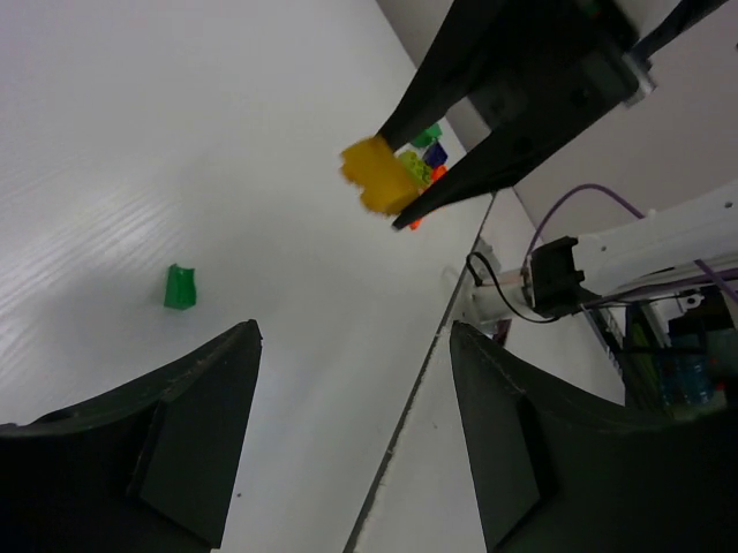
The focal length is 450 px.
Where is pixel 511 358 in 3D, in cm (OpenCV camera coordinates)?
(3.3, 1.9, 10.7)

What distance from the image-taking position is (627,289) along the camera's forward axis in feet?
1.741

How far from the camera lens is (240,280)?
380mm

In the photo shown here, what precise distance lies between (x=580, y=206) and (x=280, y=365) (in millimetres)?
675

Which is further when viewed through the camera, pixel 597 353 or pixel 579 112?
pixel 597 353

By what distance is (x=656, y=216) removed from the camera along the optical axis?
0.472 m

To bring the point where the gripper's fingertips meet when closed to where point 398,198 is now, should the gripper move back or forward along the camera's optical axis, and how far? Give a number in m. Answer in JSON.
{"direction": "forward", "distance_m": 0.050}

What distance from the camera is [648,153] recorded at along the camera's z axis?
0.725m

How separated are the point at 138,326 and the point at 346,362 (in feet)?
0.647

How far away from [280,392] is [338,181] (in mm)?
243

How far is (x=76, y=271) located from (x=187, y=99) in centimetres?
18.0

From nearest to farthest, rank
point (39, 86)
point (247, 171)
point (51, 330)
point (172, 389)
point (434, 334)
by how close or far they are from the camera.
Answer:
point (172, 389), point (51, 330), point (39, 86), point (247, 171), point (434, 334)

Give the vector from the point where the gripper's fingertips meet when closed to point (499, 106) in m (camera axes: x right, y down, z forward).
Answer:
(0.072, -0.107, 0.083)

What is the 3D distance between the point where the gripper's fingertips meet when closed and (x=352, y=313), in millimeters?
320

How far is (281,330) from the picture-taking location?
39.8cm

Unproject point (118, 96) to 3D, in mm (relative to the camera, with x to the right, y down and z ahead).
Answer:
(-195, -138, 342)

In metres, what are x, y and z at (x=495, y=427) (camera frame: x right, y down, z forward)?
(0.027, 0.033, 0.098)

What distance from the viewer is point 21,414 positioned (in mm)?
252

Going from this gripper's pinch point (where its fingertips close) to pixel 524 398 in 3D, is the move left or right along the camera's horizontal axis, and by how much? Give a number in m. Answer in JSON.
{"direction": "right", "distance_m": 0.035}

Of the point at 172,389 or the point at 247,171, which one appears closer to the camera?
the point at 172,389

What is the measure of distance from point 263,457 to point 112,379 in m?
0.129

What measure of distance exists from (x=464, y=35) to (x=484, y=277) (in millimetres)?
489

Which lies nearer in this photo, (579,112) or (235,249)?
(579,112)

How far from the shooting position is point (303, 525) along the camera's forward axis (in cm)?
36.3

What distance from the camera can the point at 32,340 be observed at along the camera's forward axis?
10.42 inches

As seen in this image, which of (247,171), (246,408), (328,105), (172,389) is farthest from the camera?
(328,105)

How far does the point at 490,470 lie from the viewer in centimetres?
10.3
